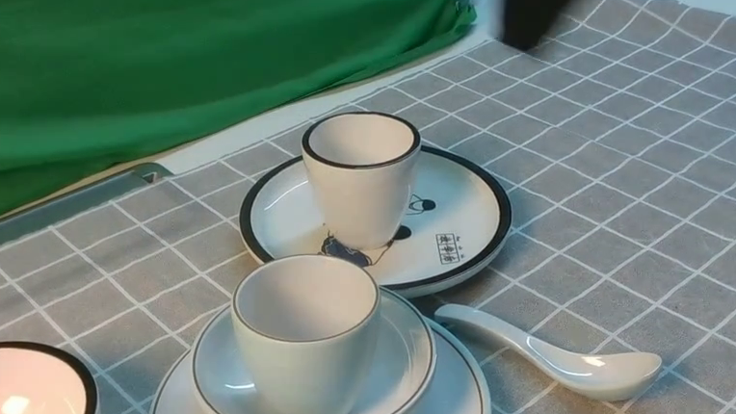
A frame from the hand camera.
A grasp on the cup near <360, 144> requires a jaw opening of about 2.7 inches.
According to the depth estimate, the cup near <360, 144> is 23.0 inches from the camera.
